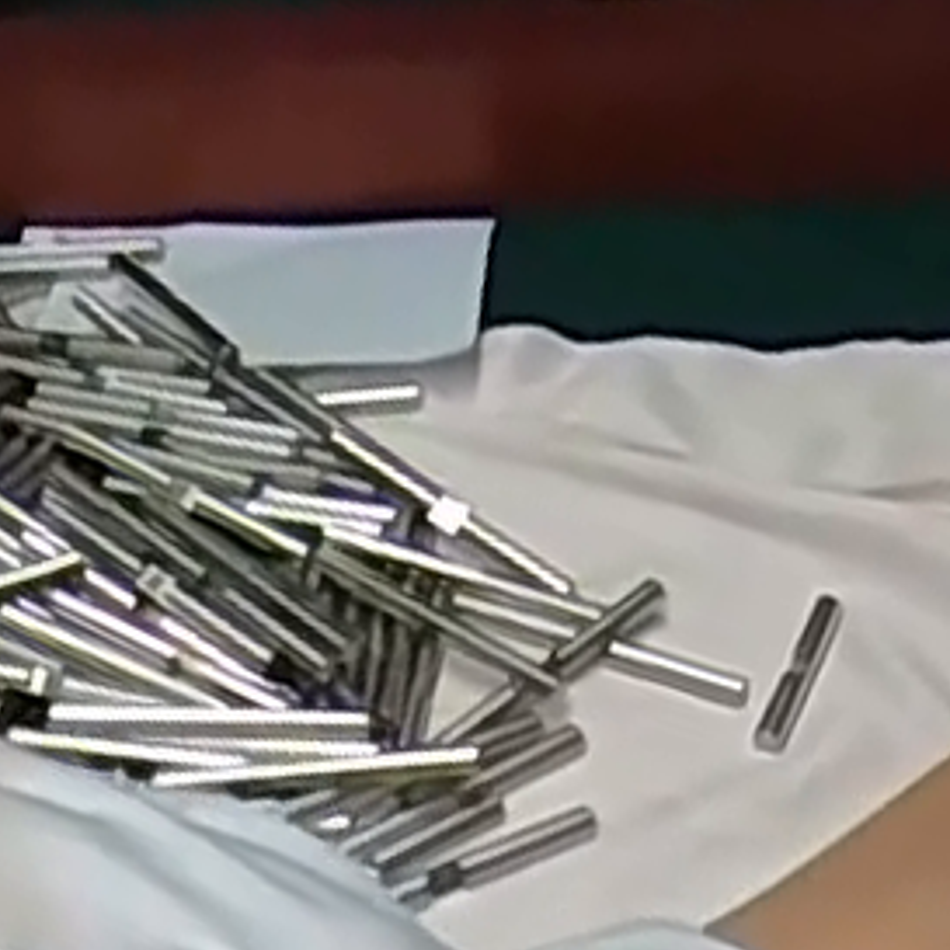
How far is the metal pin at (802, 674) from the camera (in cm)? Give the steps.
Edge pixels: (835, 596), (760, 753)
Actual size ≈ 2.9 cm
Size in pixels = sqrt((835 - 760)^2 + (753 - 596)^2) = 174 px
Focal length ≈ 2120 px
Depth = focal length * actual size / size in pixels = 2120 * 2.9 / 174 = 35.3 cm
